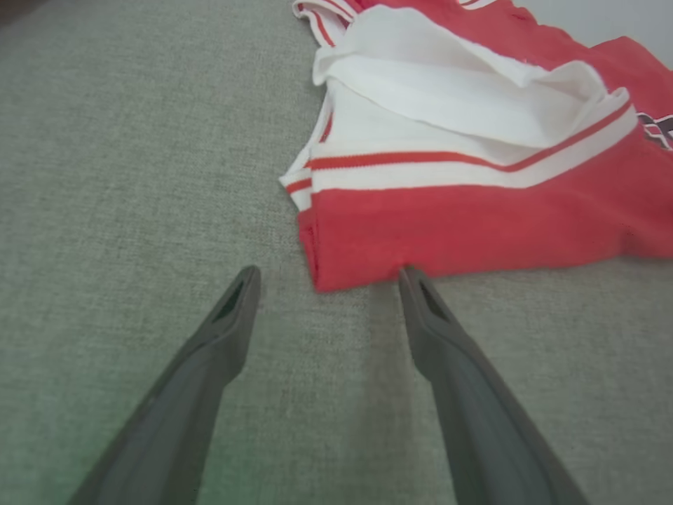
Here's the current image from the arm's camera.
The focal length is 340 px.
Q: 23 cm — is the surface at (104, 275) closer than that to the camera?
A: Yes
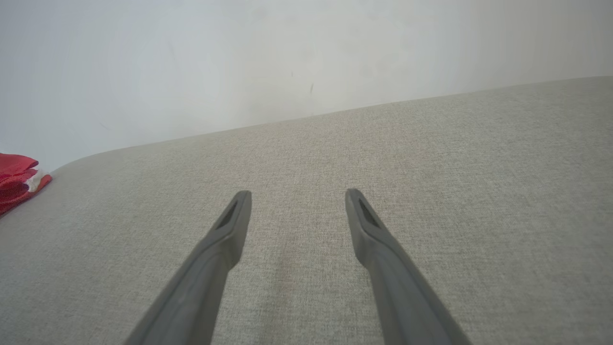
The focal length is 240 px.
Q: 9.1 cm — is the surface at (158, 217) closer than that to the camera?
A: No
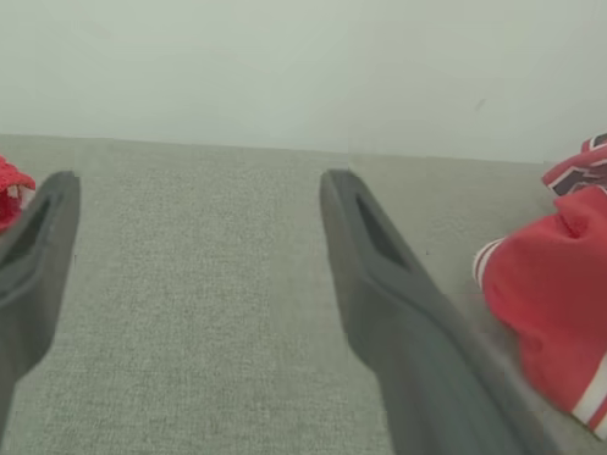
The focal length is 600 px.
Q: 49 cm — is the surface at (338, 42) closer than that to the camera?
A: No
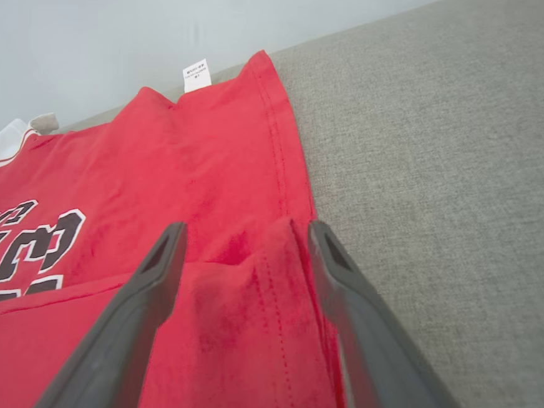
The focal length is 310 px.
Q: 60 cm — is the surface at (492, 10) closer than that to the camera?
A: Yes
